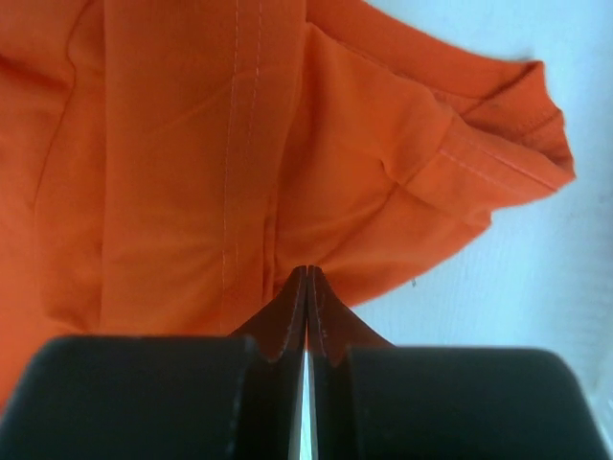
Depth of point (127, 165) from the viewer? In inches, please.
Maybe 5.1in.
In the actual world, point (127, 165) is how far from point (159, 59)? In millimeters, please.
Around 37mm, point to point.
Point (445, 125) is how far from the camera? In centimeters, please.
It's roughly 13.5cm from the lens.
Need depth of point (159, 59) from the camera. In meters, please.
0.116m.
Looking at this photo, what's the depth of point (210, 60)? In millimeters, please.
Approximately 118mm.
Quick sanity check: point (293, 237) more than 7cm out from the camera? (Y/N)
Y
